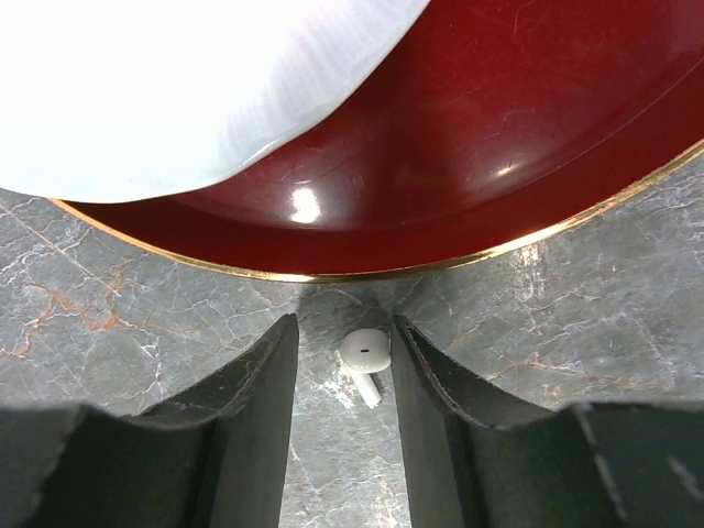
How far is the white plate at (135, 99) in front of your fingers, counting only the direction they point? Reply in plain English. The white plate: 2.5 centimeters.
Are my fingertips within 4 centimeters of the red tray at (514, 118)? Return a boolean. false
Report fingertip-to-white earbud range. Reply in plain English. Estimated at 1.3 centimeters.
